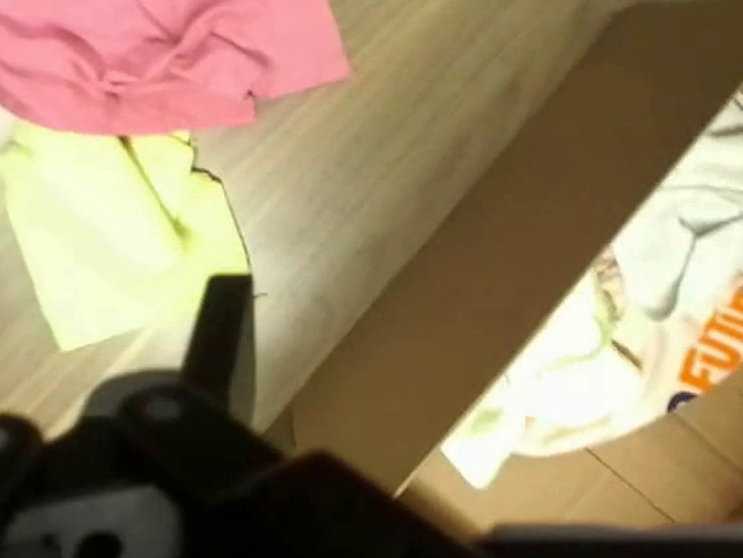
> Check this for me: is the yellow cloth at (120, 217) narrower than 10 centimeters?
Options: No | Yes
No
> Tell me whether the yellow cloth at (120, 217) needs to go down or up in the image to reach the bright pink garment at (132, 18).
Options: down | up
up
> Which direction must the yellow cloth at (120, 217) be moved, horizontally, to be centred in the photograph?
Options: left | right
right
